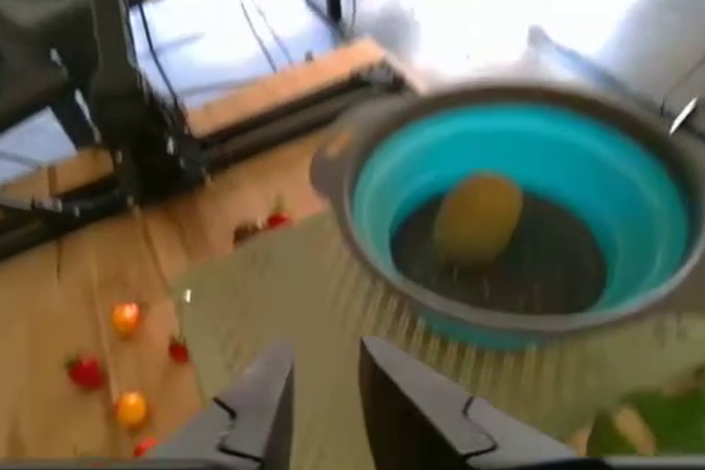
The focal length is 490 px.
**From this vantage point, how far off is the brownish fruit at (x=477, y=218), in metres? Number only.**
0.308

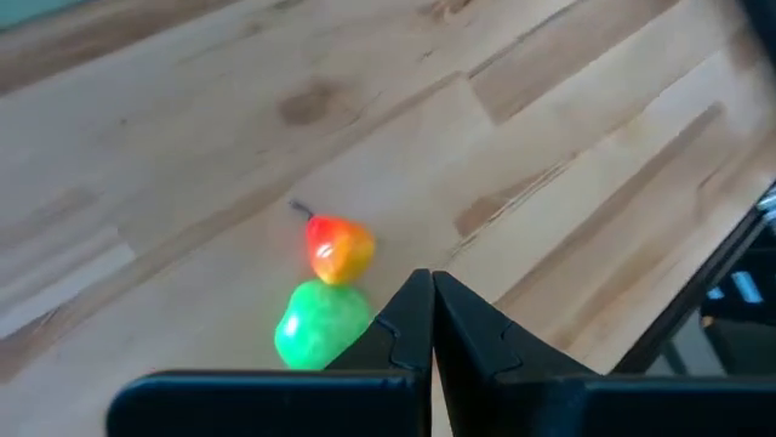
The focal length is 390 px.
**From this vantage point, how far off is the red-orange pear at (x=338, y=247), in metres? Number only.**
0.182

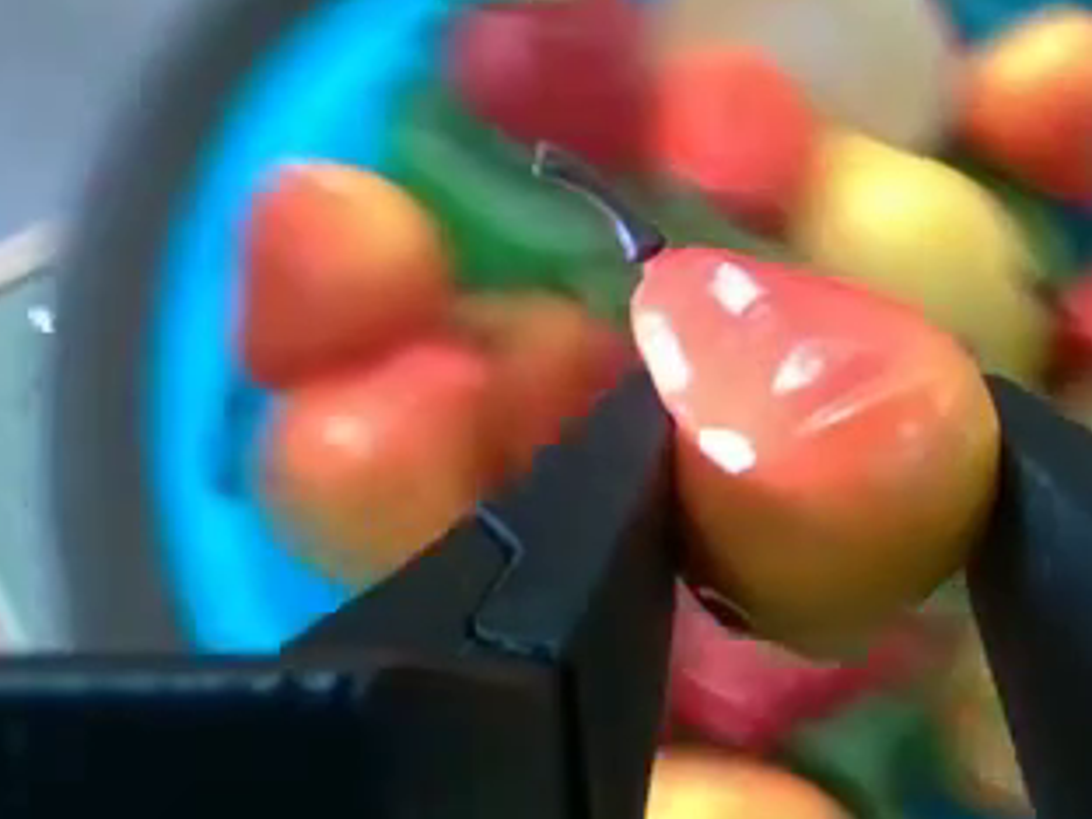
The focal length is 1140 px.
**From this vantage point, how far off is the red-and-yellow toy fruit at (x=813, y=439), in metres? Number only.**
0.085

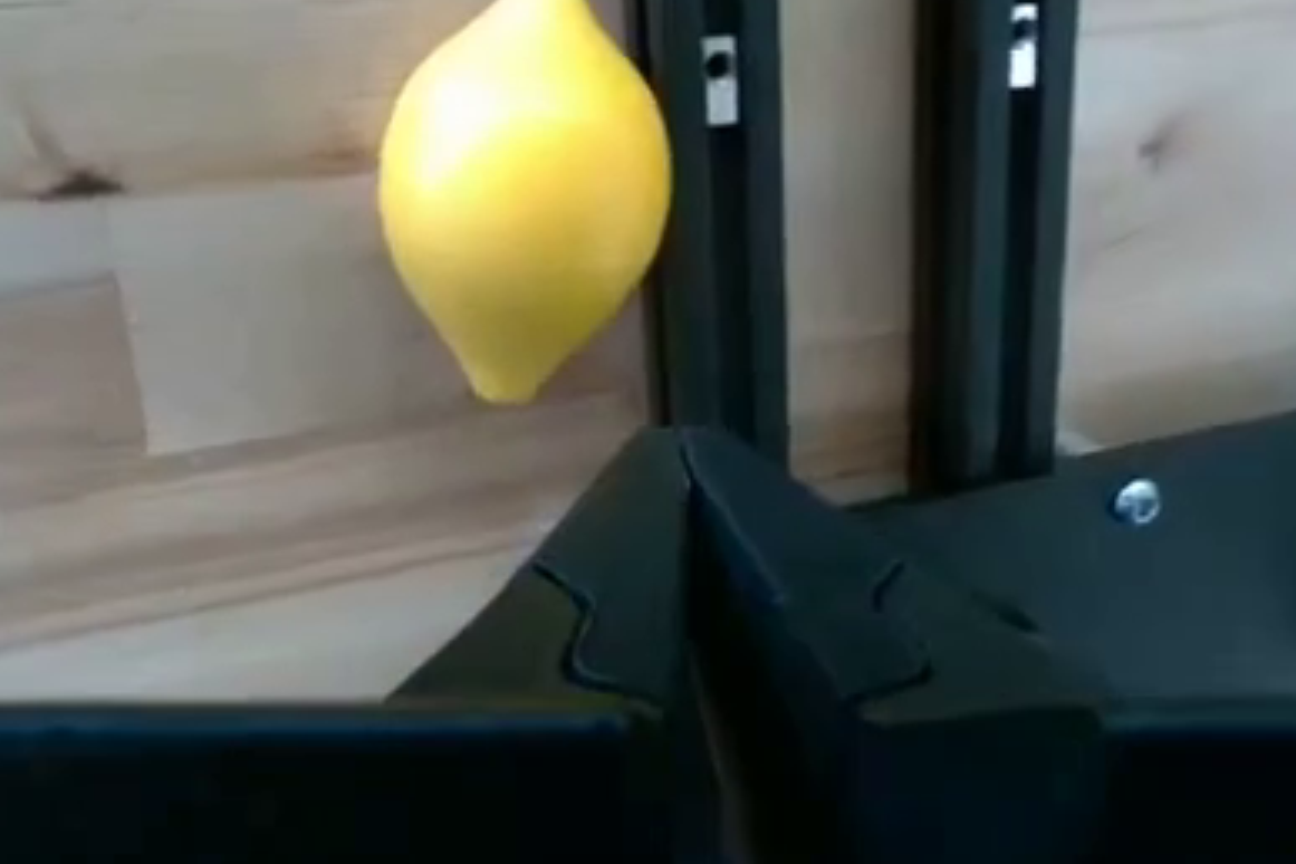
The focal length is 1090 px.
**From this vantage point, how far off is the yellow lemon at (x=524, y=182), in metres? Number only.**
0.152

